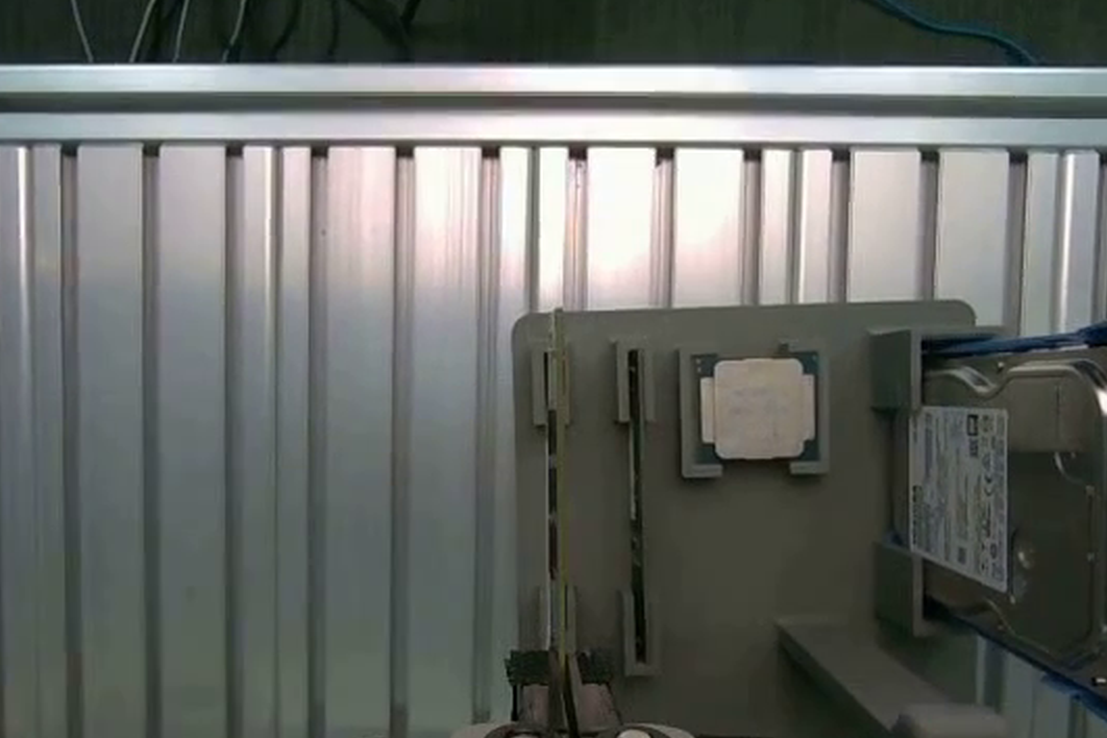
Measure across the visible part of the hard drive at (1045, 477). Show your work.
True size ≈ 10.1 cm
Edges: (1045, 340), (1045, 666)
Size in pixels = 666 − 340 = 326 px
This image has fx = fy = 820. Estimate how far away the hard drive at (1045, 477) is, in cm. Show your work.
Distance = focal length × true size / size in pixels = 820 × 10.1 / 326 = 25.4 cm
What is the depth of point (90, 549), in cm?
39.0
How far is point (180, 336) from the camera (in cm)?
38.5
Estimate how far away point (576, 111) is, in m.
0.374
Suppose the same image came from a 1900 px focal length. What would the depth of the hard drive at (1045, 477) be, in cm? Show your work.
Distance = focal length × true size / size in pixels = 1900 × 10.1 / 326 = 58.9 cm
